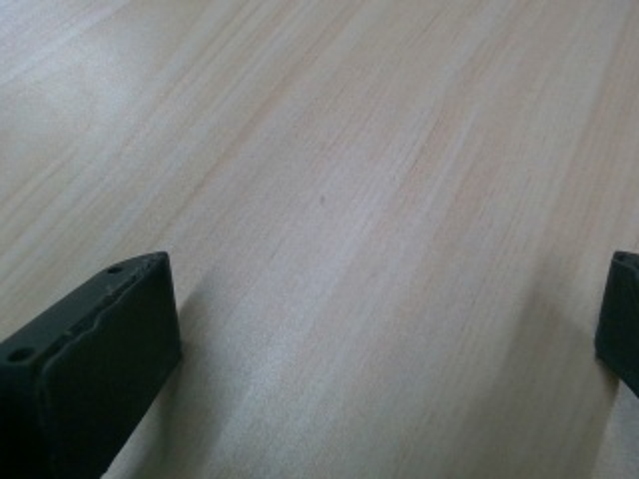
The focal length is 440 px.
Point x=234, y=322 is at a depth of 10.1 cm.
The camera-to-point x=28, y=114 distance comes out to 13.2 cm.
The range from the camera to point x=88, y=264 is 10.9 cm.
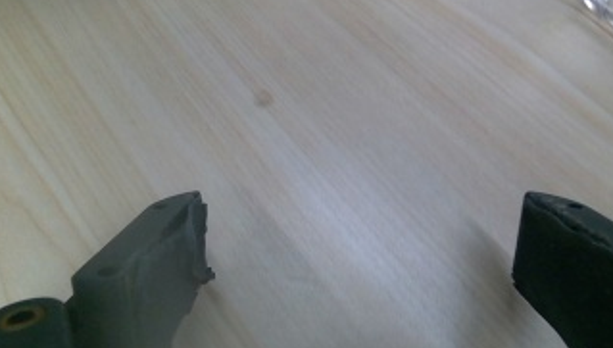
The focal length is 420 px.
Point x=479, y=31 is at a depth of 14.2 cm.
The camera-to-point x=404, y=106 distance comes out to 13.0 cm.
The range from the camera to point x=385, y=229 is 11.3 cm.
